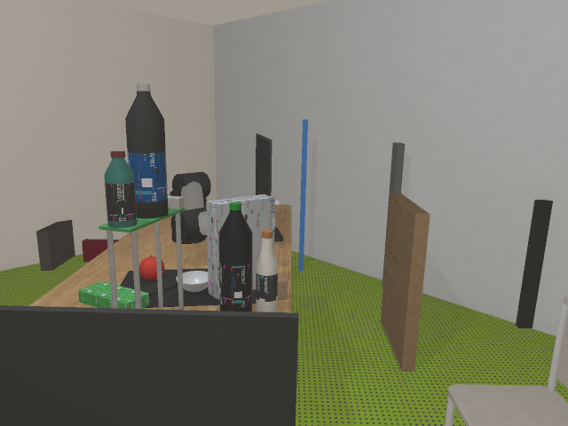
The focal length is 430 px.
Question: What's farther from the viewpoint: the bottle at (147, 154) or point (178, 188)?
Answer: Point (178, 188).

Question: What's farther from the viewpoint: point (209, 275) or point (459, 374)?
Answer: Point (459, 374).

Question: What's farther from the viewpoint: point (224, 300) or point (284, 262)?
Answer: Point (284, 262).

Question: How far off is point (258, 147) from whoever took this picture?
Answer: About 1.98 meters.

Question: Determine the distance from point (258, 147) to the bottle at (147, 154).
Answer: About 1.02 meters.

Question: What depth does the camera see point (264, 138) at?
Answer: About 1.76 meters.

Question: Say how far point (178, 188) is from point (284, 262).
Answer: About 0.53 meters.

Question: How far is point (459, 374) to point (224, 300)?
Answer: About 1.99 meters.

